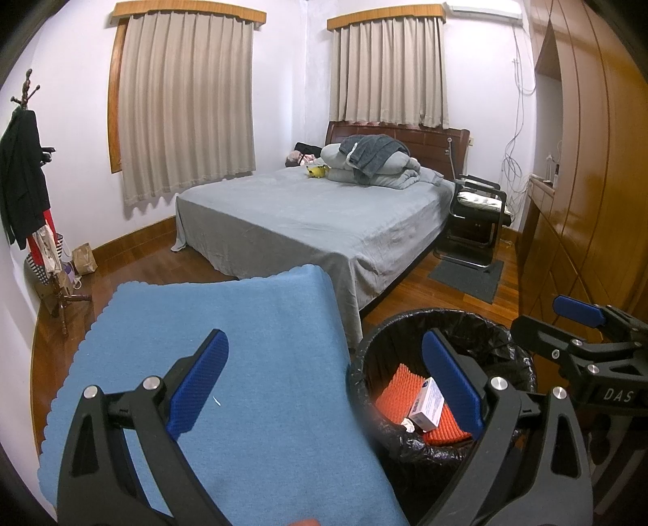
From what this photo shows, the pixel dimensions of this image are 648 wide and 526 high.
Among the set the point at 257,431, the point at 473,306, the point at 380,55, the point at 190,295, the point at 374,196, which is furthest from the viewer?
the point at 380,55

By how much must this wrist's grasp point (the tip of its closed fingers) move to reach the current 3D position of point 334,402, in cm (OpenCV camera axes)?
(1.3, 16.6, 19.3)

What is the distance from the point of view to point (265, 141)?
2856mm

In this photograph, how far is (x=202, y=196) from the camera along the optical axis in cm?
160.6

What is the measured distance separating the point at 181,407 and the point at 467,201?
1880 millimetres

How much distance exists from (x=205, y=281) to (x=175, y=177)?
4.368ft

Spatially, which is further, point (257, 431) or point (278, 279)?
point (278, 279)

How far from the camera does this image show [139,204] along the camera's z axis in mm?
1891

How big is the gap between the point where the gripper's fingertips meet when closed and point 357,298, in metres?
0.900

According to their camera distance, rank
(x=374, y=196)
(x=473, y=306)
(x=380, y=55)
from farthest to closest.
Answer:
(x=380, y=55)
(x=374, y=196)
(x=473, y=306)

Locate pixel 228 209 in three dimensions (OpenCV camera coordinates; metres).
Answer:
(-0.574, -0.324, 1.357)

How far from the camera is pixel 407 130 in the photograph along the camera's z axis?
93.47 inches

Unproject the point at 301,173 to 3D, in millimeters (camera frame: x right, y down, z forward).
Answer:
(-251, -920, 2373)

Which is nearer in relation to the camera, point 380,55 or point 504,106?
point 504,106

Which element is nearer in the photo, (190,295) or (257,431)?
(257,431)

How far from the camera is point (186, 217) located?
176.8 cm

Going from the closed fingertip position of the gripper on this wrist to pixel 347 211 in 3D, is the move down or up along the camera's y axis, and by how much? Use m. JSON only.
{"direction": "up", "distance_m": 0.301}

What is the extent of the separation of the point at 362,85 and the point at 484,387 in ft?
10.644

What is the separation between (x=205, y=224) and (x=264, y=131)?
1884 mm

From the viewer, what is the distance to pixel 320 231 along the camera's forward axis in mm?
1006

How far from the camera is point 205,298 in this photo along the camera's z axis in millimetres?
530

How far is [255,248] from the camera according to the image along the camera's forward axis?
1216 mm

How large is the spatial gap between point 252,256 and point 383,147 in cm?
123.8

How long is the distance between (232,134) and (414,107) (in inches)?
79.91

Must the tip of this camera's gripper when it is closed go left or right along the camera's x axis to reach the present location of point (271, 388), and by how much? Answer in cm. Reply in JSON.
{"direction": "left", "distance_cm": 8.3}

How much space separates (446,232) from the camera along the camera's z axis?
2089 mm

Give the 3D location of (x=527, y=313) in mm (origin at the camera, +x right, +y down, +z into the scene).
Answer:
(1137, 273, 1044)
